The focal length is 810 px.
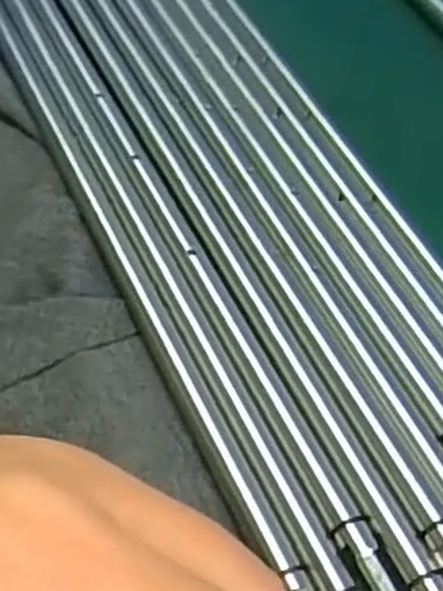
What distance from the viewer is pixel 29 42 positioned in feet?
0.863

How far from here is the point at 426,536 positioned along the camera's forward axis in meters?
0.160

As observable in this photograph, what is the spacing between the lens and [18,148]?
24.5 cm

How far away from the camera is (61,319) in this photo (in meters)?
0.198

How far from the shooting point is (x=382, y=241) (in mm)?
214

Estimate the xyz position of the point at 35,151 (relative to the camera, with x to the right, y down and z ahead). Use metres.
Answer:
(-0.054, -0.041, 0.245)

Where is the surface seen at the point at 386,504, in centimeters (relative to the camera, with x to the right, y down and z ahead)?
(3.4, 4.4, 16.5)

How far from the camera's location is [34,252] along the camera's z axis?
0.213 meters

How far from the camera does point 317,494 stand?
0.167 meters

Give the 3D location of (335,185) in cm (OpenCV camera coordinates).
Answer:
(3.1, -3.0, 22.8)

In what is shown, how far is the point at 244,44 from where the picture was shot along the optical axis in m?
0.272

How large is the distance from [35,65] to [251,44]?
0.068 m

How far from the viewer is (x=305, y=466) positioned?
17.1 cm
